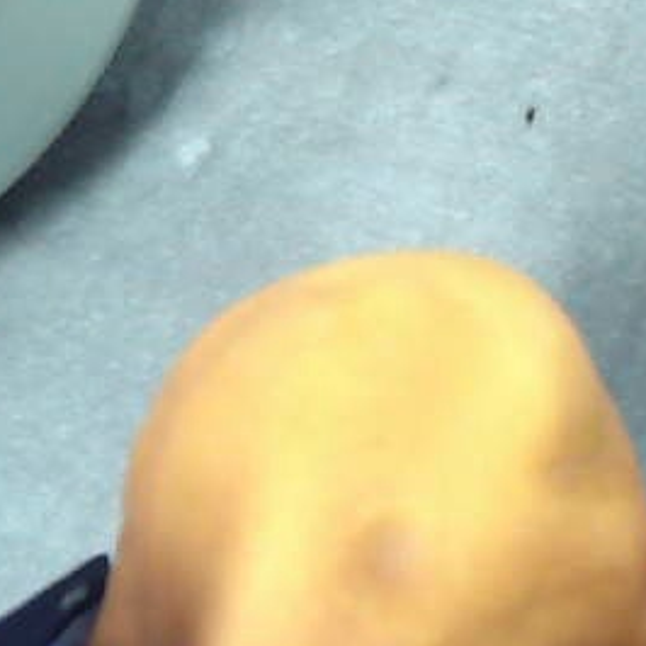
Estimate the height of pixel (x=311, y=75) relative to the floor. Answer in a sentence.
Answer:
Its height is 0.0 cm.
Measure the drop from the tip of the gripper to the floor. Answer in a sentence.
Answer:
The drop is 12.8 cm.
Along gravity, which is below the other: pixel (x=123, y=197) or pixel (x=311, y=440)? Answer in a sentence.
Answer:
It's pixel (x=123, y=197).
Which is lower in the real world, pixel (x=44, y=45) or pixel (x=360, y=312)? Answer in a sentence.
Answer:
It's pixel (x=44, y=45).
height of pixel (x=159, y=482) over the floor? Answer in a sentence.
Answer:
Its height is 16.5 cm.
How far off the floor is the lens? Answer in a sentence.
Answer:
It's 26.4 cm up.
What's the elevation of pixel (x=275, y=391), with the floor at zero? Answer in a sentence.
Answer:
Its height is 16.9 cm.
